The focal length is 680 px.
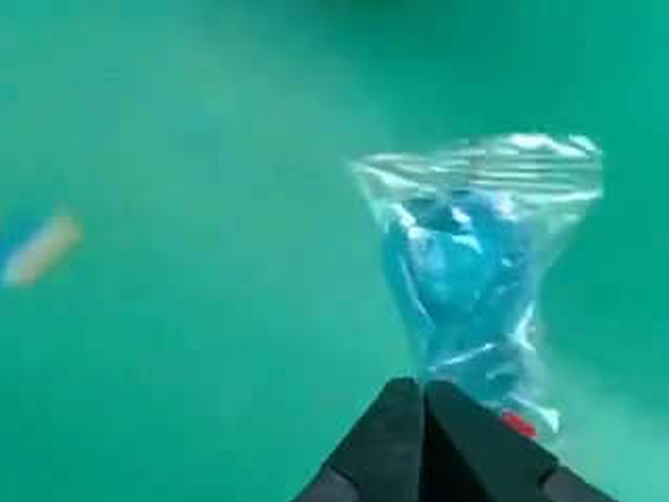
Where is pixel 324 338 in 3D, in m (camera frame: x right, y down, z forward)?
(-0.004, 0.035, 0.271)

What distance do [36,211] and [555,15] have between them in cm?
23.7

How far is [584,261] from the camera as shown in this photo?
23.7cm

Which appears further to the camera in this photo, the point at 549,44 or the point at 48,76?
the point at 48,76

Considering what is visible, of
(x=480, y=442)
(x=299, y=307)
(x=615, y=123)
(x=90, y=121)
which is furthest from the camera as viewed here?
(x=90, y=121)

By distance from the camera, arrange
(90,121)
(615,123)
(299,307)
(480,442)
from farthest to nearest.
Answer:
1. (90,121)
2. (299,307)
3. (615,123)
4. (480,442)

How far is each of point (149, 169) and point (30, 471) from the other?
0.16 m

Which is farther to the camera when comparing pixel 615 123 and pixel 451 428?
pixel 615 123

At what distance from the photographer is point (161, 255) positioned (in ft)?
0.97

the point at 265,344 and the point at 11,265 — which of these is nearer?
the point at 265,344

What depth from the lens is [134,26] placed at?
29.8cm

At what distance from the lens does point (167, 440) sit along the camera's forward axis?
0.30m

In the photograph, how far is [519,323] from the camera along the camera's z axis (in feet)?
0.79

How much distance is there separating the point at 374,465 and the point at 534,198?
185mm

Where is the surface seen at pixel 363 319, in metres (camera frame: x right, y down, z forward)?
(0.012, 0.027, 0.265)

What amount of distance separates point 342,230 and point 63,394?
0.16 m

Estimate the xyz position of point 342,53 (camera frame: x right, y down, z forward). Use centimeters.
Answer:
(0.4, -7.6, 26.6)

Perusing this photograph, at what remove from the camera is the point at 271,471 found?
280 millimetres

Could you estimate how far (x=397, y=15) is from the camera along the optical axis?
0.26 m

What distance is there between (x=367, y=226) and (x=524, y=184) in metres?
0.06

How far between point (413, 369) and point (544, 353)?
0.160 feet

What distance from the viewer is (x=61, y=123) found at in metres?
0.31

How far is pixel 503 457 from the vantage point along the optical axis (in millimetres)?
75
